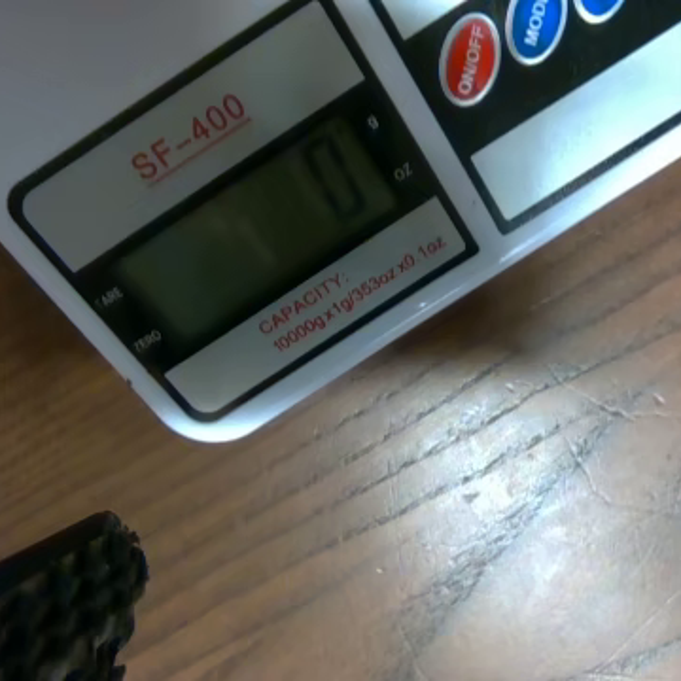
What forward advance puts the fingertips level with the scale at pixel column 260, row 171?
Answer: 1.8 inches
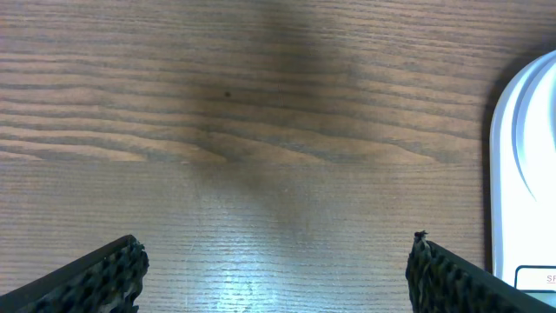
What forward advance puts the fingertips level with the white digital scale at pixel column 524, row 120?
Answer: 4.5 inches
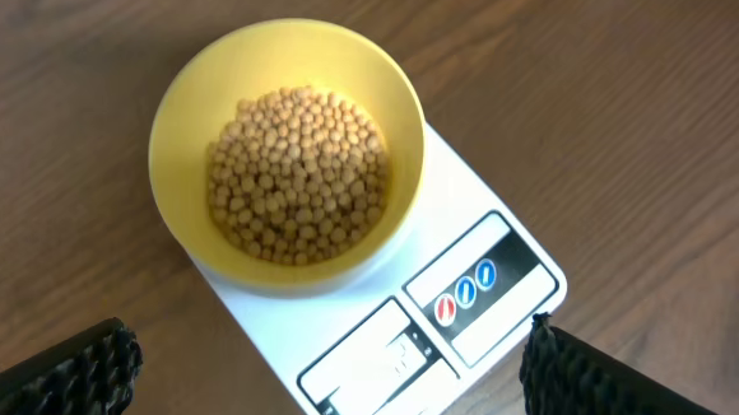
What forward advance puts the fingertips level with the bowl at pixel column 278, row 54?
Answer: 5.7 inches
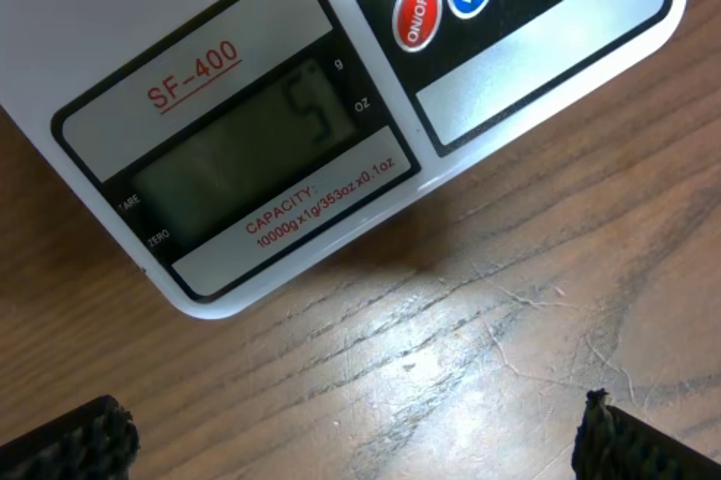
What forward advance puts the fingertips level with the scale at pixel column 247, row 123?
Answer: 1.7 inches
